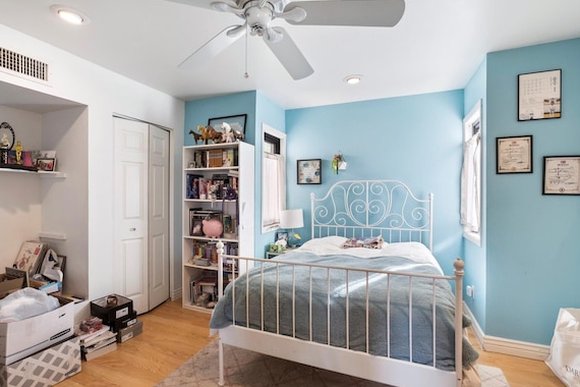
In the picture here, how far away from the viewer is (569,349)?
204cm

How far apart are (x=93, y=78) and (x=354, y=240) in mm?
3107

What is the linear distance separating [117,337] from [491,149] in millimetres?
3695

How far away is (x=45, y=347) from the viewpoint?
193cm

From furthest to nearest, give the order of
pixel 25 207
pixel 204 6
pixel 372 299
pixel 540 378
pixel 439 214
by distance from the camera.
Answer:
pixel 439 214 → pixel 25 207 → pixel 540 378 → pixel 372 299 → pixel 204 6

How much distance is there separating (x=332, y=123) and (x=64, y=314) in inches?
137

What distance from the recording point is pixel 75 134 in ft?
8.61

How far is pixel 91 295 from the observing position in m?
2.58

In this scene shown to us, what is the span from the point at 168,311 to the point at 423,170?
343 cm

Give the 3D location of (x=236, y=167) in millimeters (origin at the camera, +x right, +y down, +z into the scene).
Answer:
(-586, -279, 3081)

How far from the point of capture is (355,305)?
170 centimetres

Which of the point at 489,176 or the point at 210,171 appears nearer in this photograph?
the point at 489,176

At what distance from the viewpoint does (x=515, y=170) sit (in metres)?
2.44

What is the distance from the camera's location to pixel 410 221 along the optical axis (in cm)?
353

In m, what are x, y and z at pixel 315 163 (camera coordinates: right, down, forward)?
(0.35, -0.41, 3.95)

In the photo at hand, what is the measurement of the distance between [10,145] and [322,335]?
3167mm

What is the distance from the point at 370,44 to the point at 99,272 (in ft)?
10.4

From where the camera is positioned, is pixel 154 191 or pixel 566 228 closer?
pixel 566 228

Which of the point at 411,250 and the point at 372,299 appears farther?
the point at 411,250

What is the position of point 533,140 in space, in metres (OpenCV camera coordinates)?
(1.97, -0.43, 2.40)

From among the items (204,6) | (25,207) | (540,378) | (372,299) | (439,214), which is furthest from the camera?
(439,214)

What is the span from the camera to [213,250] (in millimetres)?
3260

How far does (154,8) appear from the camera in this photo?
6.05 ft
